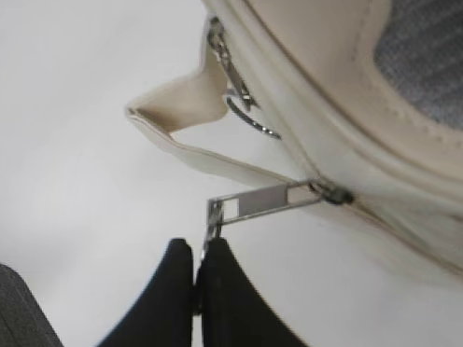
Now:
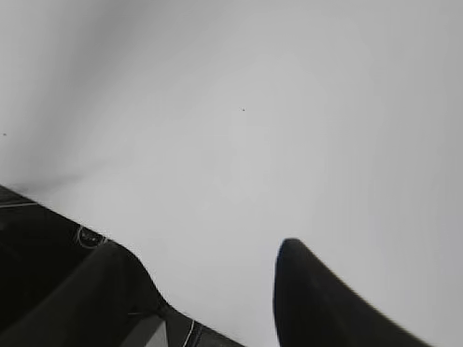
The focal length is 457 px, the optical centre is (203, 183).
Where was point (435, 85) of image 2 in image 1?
out of view
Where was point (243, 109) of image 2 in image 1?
out of view
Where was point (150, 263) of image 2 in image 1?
out of view
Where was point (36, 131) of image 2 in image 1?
out of view
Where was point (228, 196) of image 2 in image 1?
out of view
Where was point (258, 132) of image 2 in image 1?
out of view
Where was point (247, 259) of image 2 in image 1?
out of view
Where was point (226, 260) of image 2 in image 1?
out of view
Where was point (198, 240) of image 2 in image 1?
out of view
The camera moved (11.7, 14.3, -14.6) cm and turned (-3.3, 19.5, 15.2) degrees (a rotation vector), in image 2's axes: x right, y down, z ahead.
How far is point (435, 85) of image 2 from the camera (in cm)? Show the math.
Match in image 1: out of view, so can't triangulate
Depth by eye: about 33.4 cm
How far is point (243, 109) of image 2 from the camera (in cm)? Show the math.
Match in image 1: out of view, so can't triangulate
Depth by eye: about 34.5 cm
